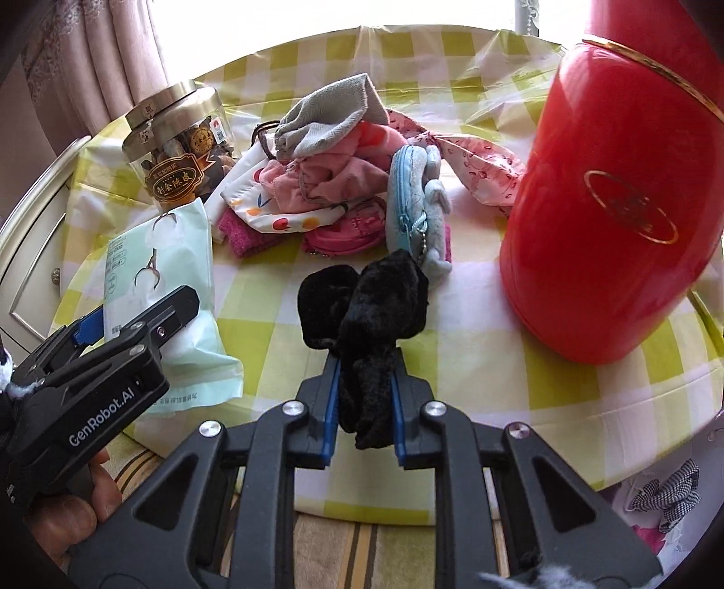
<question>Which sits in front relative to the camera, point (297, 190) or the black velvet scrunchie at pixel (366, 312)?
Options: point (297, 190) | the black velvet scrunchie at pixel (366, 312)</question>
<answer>the black velvet scrunchie at pixel (366, 312)</answer>
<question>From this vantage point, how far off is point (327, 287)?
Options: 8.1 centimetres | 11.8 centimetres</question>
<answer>11.8 centimetres</answer>
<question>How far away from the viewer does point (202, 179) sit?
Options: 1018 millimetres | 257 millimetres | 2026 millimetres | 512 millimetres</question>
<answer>257 millimetres</answer>
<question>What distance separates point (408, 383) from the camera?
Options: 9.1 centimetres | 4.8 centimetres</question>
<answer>9.1 centimetres</answer>
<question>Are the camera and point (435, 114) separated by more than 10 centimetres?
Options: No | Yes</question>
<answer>Yes</answer>
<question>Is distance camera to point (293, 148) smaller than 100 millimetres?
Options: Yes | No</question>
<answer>No</answer>
